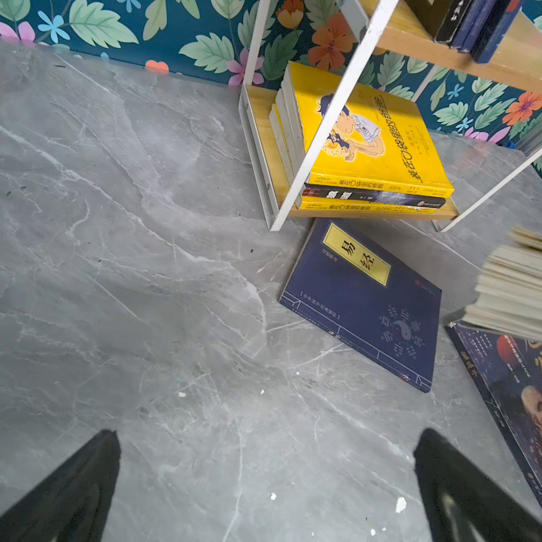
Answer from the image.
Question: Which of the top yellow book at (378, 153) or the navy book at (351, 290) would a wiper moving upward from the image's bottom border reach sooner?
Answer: the navy book

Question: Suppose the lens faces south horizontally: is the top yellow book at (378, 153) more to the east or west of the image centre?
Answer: west

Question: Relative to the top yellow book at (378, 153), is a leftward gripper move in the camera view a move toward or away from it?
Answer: away from

